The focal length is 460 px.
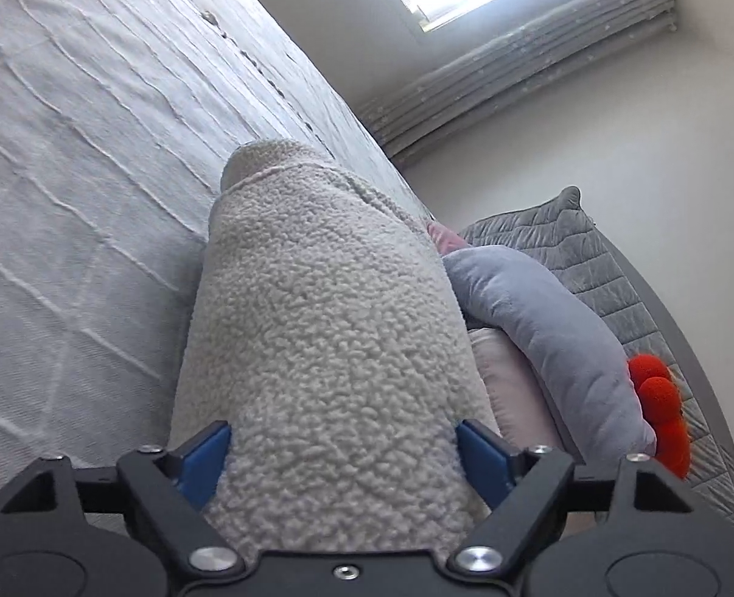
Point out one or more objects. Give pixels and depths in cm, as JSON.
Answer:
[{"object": "fleece garment", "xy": [330, 337], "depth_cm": 15.4}]

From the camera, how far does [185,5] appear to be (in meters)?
0.56

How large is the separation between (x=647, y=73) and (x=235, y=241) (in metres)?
2.83

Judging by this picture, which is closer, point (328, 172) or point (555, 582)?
point (555, 582)

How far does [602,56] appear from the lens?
2220 millimetres

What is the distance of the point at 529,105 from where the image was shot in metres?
2.43

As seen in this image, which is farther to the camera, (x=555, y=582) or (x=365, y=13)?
(x=365, y=13)

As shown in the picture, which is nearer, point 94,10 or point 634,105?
point 94,10

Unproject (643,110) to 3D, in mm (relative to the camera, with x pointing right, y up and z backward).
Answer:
(1478, 1013, -1932)

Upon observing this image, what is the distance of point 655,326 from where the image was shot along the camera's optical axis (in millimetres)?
1351

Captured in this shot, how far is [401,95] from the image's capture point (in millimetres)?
2257

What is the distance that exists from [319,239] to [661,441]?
3.446 feet

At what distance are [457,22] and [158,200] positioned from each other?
95.75 inches

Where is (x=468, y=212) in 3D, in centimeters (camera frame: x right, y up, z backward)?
(51.4, 43.4, -222.7)

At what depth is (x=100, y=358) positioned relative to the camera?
7.72 inches

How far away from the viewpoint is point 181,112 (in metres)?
0.40

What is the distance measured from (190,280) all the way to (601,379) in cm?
82.4

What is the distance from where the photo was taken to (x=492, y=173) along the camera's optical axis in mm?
2287
